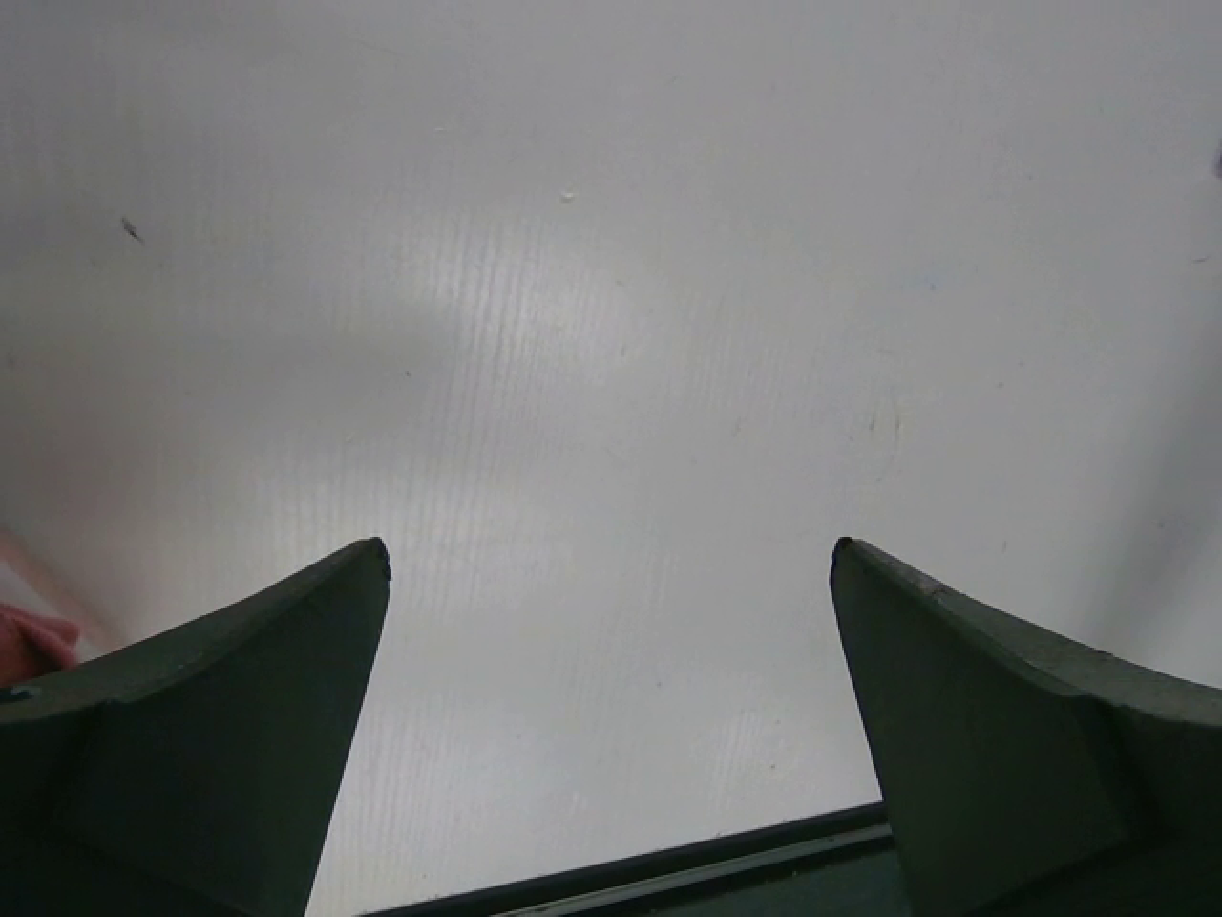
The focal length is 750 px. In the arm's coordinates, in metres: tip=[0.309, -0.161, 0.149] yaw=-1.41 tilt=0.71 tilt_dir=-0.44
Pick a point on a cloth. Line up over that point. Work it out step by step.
Cloth: at (35, 644)
Going straight down, the gripper lands at: (442, 415)
Gap right in the image: about -0.098 m
Gap up in the image: about -0.002 m
Image right, in the arm's axes = (cos(yaw), sin(yaw)) = (cos(-1.41), sin(-1.41)) = (0.160, -0.987)
Image up, in the arm's axes = (-sin(yaw), cos(yaw)) = (0.987, 0.160)
Move = gap right * image right + gap up * image up = -0.098 * (0.160, -0.987) + (-0.002) * (0.987, 0.160) = (-0.018, 0.096) m
New position = tip + move = (0.309, -0.161) + (-0.018, 0.096) = (0.291, -0.065) m
Length of the move = sqrt((-0.018)^2 + 0.096^2) = 0.098 m
Already lined up (within 0.02 m)? 0.098 >= 0.02, so no
